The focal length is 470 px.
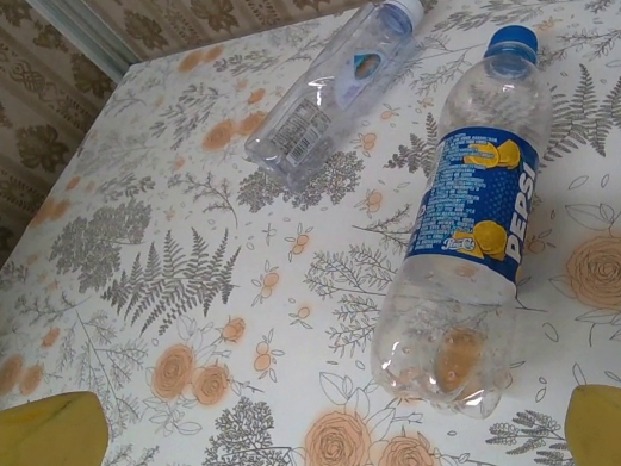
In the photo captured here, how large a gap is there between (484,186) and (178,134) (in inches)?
15.15

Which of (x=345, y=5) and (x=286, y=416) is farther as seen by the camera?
(x=345, y=5)

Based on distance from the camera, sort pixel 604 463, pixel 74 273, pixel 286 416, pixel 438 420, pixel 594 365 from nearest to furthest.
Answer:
pixel 604 463 < pixel 594 365 < pixel 438 420 < pixel 286 416 < pixel 74 273

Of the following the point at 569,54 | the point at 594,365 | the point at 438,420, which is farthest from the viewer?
the point at 569,54

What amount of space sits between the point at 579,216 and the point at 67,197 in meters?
0.56

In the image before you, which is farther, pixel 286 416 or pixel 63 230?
pixel 63 230

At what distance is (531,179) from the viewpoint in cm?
23.4

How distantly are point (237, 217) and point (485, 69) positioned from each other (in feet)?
0.74

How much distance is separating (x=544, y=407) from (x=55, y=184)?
0.62 m

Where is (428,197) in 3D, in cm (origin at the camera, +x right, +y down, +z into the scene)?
(6.1, -1.9, 23.9)

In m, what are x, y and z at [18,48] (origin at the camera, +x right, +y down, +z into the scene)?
(-0.390, -0.247, 0.632)

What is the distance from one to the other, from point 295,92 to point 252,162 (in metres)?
0.09

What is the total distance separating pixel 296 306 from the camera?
0.32 m

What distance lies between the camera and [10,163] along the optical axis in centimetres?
63.2

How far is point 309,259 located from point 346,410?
0.11 metres

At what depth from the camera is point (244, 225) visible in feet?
1.27

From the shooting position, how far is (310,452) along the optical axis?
262 millimetres

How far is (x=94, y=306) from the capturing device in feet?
1.43

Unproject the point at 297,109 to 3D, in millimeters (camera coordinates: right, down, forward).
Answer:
(-9, -90, 339)

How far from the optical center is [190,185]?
0.46 m

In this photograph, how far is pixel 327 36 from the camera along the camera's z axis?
1.539 feet

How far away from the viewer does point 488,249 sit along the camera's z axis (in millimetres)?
211

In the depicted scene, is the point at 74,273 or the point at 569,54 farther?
the point at 74,273
